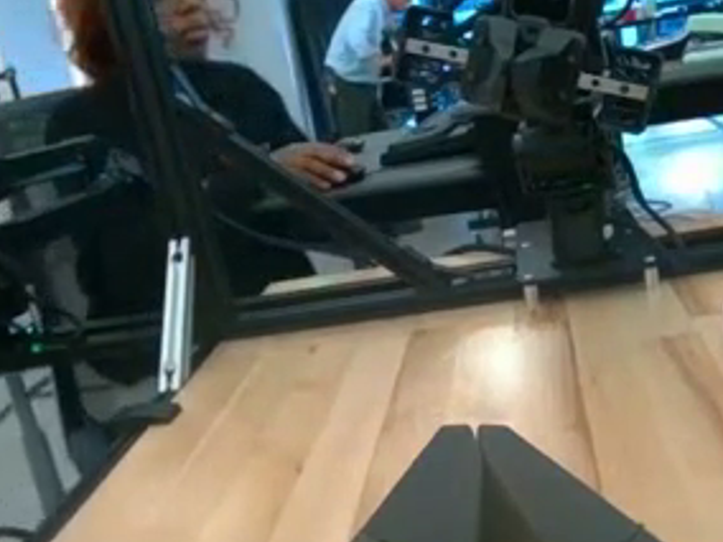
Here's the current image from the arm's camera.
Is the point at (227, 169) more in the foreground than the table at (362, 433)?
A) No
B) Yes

A) No

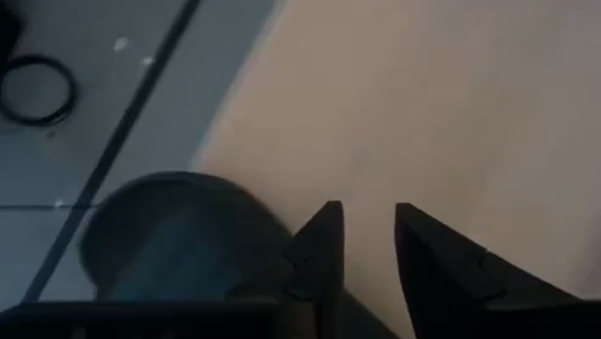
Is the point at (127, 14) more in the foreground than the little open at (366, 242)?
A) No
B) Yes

A) No

